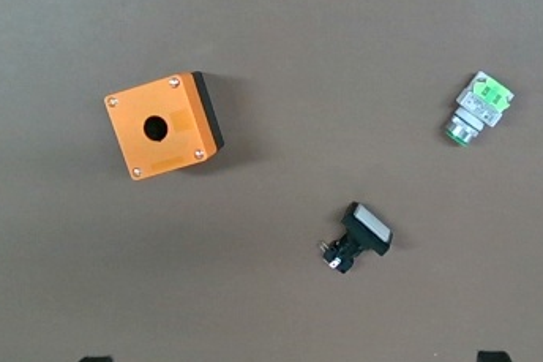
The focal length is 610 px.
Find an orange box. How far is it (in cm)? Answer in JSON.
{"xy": [163, 120], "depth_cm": 53.2}
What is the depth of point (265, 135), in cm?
58.3
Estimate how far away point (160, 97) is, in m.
0.518
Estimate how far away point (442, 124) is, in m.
0.572
